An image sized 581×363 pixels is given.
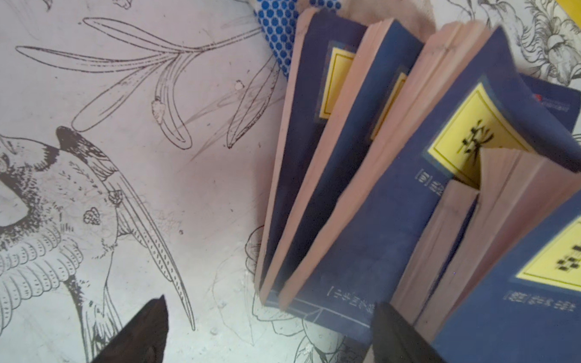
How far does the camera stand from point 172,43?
0.425ft

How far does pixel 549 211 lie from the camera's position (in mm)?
109

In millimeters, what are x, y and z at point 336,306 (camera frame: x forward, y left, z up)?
(138, -20, -52)

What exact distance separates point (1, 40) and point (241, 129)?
0.355 feet

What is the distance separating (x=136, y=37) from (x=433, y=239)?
0.16 m

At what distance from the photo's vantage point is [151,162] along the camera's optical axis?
13.3 cm

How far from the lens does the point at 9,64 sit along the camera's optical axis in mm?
110

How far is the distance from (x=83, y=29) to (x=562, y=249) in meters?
0.21

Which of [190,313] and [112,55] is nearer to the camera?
[112,55]

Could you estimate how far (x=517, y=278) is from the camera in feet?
0.41

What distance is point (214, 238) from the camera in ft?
0.48

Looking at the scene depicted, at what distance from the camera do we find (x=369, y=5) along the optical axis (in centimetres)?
15.1

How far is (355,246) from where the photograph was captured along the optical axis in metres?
0.13

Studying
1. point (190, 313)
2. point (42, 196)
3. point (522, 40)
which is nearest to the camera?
point (42, 196)

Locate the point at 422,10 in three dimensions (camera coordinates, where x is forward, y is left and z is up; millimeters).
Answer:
(161, -74, 91)

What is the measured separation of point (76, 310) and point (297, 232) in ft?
0.35

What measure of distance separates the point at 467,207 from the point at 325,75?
0.257 ft

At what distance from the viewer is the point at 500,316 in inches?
5.29

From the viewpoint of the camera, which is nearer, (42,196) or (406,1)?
(42,196)

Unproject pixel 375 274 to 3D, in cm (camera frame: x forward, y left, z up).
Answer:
(13.9, -3.8, -3.9)

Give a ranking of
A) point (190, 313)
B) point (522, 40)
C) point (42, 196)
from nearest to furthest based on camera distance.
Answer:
point (42, 196) → point (190, 313) → point (522, 40)

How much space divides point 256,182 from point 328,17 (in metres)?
0.08
